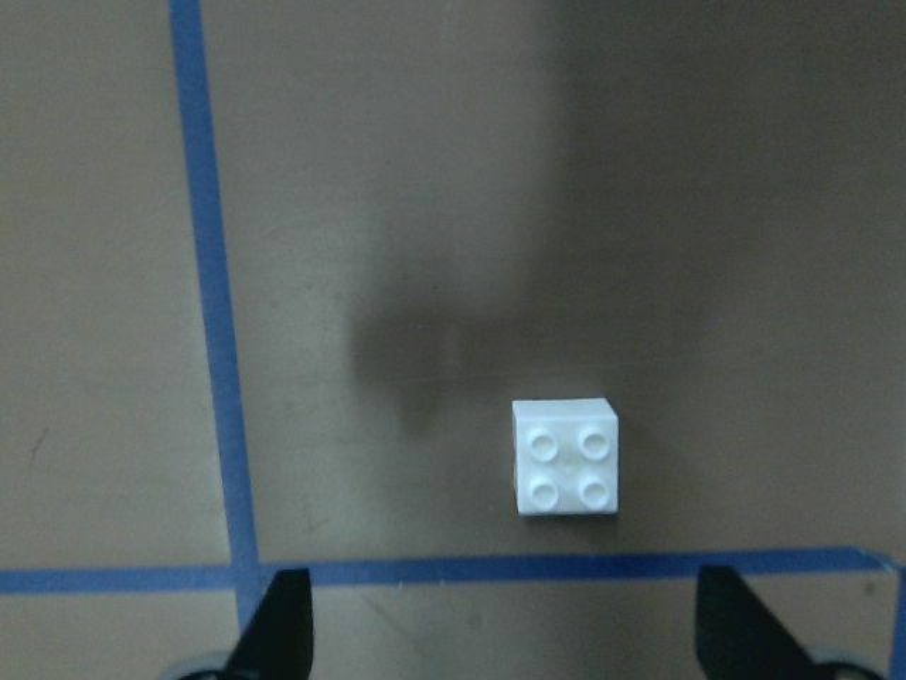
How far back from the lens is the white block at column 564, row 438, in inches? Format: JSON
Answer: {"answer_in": 8.2}
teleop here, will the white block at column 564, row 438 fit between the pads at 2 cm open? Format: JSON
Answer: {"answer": false}
